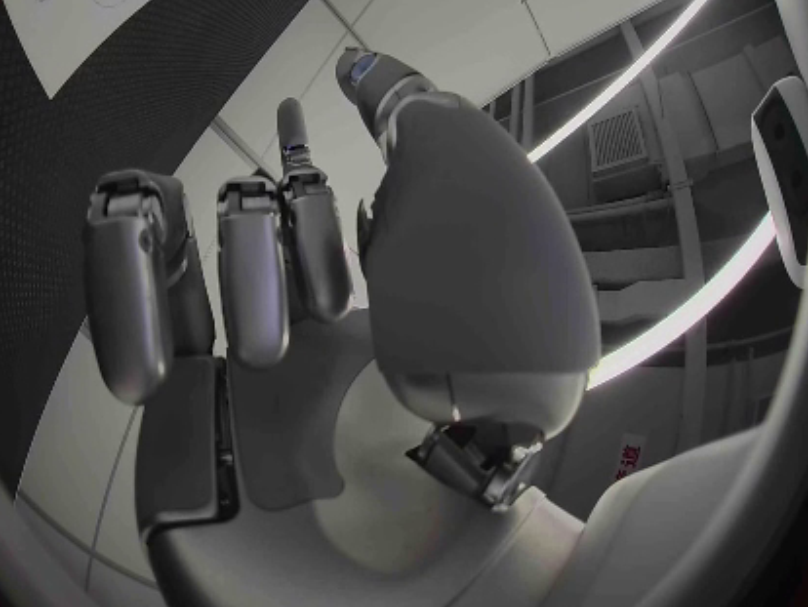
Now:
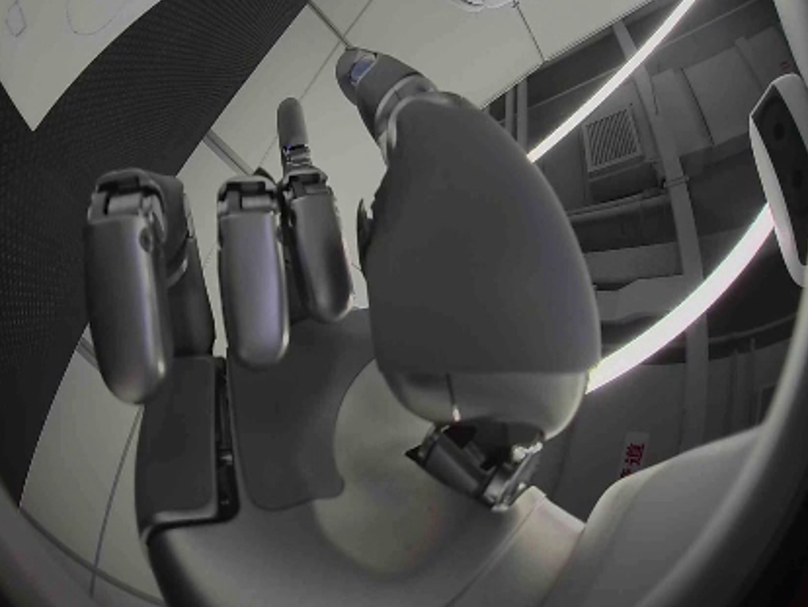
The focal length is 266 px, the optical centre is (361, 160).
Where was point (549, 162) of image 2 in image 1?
[553, 161]
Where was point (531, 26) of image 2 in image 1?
[539, 22]
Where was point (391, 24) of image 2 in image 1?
[399, 16]
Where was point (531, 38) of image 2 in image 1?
[539, 34]
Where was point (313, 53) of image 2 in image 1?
[319, 44]
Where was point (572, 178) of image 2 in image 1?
[577, 177]
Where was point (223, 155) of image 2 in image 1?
[231, 142]
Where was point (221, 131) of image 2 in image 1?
[229, 118]
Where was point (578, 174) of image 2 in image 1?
[583, 174]
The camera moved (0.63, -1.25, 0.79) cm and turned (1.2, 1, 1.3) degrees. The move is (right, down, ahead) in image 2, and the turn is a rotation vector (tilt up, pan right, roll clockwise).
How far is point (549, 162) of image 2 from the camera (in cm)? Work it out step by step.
Match in image 1: (553, 161)
Lens distortion: too large to triangulate
Depth ≈ 234.3 cm
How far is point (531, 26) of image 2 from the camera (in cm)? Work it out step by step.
Match in image 1: (539, 22)
Lens distortion: too large to triangulate
Depth ≈ 123.0 cm
